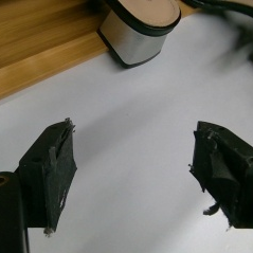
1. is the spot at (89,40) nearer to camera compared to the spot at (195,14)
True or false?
true
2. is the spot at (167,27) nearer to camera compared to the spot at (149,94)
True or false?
true
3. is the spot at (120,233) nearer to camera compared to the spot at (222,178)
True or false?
false
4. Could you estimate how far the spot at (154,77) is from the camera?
about 24.2 cm
